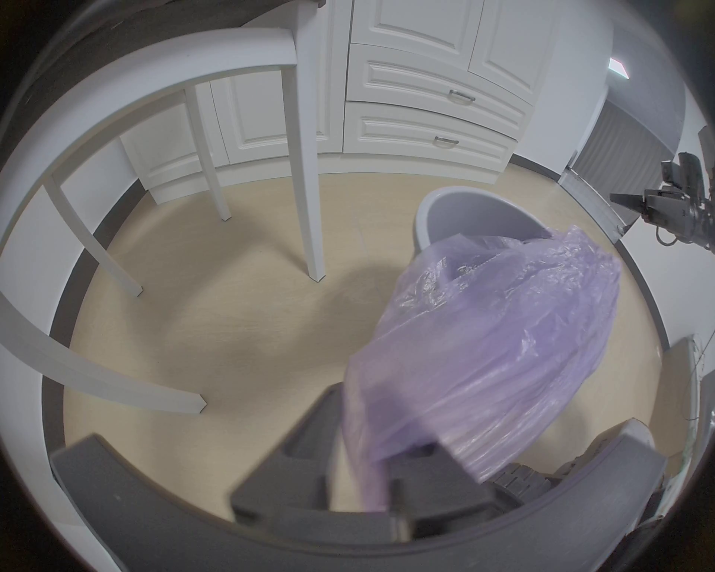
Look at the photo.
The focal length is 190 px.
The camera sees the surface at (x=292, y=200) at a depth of 559 millimetres.
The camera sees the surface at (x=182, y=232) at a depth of 457 millimetres.
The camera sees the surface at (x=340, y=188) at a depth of 612 millimetres.
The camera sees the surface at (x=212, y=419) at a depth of 230 millimetres.
